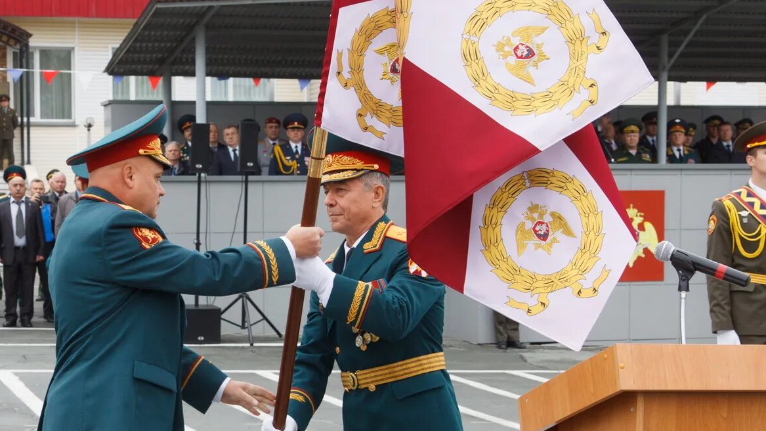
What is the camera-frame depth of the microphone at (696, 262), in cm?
403.5
